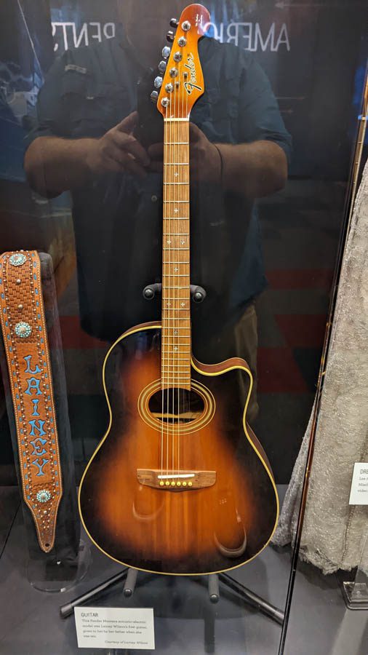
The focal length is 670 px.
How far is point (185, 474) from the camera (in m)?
1.233
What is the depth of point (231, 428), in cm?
122.6
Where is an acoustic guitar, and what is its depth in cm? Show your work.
Position in the image: (174, 402)
Endpoints: (179, 572), (183, 13)
Size in the image = √((183 - 179)² + (572 - 13)²) = 559 px
Actual size ≈ 103.4 cm
Distance = focal length · actual size / size in the image = 670 · 103.4 / 559 = 123.9 cm
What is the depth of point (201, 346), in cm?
136.0
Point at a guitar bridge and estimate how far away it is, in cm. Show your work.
Position in the image: (176, 479)
Endpoints: (137, 477), (215, 480)
Size in the image = √((215 - 137)² + (480 - 477)²) = 78 px
Actual size ≈ 14.5 cm
Distance = focal length · actual size / size in the image = 670 · 14.5 / 78 = 124.6 cm
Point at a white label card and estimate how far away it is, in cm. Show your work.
Position in the image: (115, 627)
Endpoints: (76, 625), (154, 629)
Size in the image = √((154 - 76)² + (629 - 625)²) = 78 px
Actual size ≈ 14.9 cm
Distance = focal length · actual size / size in the image = 670 · 14.9 / 78 = 128.0 cm
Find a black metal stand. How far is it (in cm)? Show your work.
Position in the image: (212, 593)
Endpoints: (62, 606), (282, 613)
Size in the image = √((282 - 62)² + (613 - 606)²) = 220 px
Actual size ≈ 45.3 cm
Distance = focal length · actual size / size in the image = 670 · 45.3 / 220 = 138.0 cm
